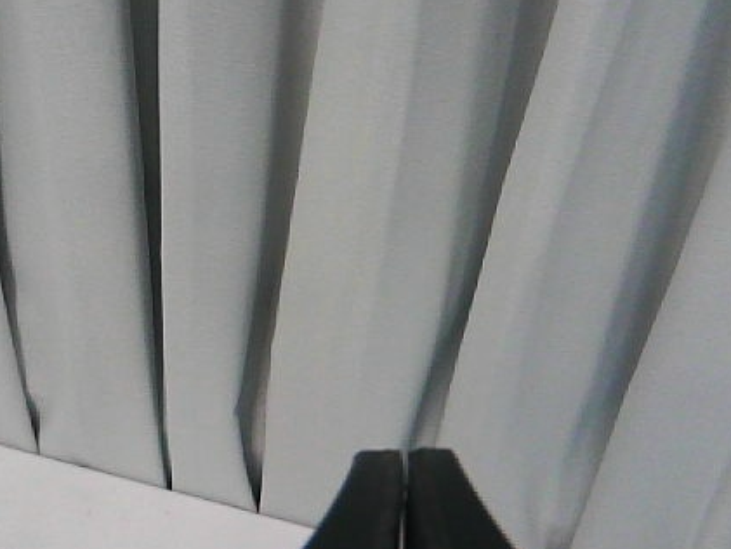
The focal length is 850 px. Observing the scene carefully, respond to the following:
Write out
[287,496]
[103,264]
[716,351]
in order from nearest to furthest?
[716,351], [103,264], [287,496]

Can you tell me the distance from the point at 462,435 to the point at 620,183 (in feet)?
0.688

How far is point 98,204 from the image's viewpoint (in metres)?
0.580

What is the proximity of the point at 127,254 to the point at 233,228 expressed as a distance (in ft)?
0.281

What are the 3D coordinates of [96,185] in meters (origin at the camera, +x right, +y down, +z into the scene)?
(-0.176, -0.058, 0.574)

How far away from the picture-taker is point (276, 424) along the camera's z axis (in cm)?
63.6

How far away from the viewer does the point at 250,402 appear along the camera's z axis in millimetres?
641

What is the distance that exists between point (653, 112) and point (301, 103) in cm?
21.3

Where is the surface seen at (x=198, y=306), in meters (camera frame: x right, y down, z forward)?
(-0.114, 0.022, 0.593)

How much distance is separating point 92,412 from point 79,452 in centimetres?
5.5

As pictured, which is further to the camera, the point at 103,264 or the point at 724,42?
the point at 103,264

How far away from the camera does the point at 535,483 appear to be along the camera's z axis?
24.25 inches

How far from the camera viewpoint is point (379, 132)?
0.498m

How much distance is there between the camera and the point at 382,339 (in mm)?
571

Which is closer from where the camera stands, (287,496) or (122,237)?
(122,237)

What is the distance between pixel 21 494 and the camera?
694mm

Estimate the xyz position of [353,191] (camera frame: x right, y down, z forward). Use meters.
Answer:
(-0.007, -0.050, 0.523)

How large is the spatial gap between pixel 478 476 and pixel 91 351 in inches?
11.91

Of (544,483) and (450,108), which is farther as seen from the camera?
(544,483)

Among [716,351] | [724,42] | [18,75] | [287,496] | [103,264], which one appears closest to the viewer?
[724,42]

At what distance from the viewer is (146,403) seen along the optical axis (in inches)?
26.25

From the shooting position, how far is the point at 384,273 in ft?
1.784

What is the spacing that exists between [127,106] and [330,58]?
0.143 m
